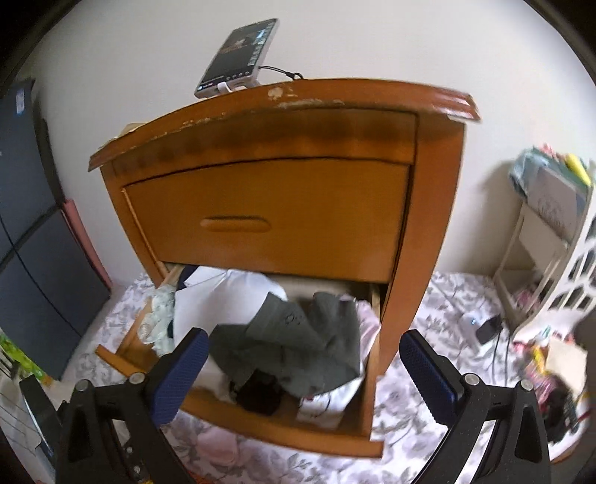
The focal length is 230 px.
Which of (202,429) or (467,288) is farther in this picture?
(467,288)

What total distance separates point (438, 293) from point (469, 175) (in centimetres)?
34.4

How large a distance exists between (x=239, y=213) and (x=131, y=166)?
180mm

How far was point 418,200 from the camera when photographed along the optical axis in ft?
0.623

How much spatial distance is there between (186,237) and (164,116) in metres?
0.179

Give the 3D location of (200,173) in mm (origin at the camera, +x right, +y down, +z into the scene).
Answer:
(-115, -101, 227)

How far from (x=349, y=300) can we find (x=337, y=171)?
0.495ft

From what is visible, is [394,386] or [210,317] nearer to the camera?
[210,317]

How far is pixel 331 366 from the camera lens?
0.758 ft

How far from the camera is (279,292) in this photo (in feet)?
1.083

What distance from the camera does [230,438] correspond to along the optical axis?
13.47 inches

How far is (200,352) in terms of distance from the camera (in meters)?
0.099

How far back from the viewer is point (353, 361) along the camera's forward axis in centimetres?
22.1

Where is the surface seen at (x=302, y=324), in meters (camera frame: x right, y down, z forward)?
(0.000, 0.074, 0.266)

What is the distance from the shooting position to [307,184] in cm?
21.3

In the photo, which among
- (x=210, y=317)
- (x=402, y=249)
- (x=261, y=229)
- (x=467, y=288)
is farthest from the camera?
(x=467, y=288)

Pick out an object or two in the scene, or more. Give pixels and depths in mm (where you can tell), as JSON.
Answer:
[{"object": "grey garment", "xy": [298, 342], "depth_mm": 245}, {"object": "drawer", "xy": [279, 424], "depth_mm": 160}, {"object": "phone", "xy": [238, 56]}]

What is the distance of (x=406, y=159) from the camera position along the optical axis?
17.2cm
